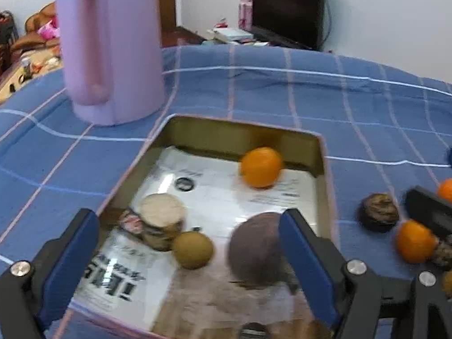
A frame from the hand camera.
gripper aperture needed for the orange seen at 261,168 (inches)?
approximately 1.5 in
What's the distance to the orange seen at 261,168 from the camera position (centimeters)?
approximately 22.4 cm
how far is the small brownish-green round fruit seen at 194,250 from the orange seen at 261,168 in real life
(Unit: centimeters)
approximately 9.6 cm
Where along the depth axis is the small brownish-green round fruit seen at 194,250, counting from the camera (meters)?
approximately 0.164 m
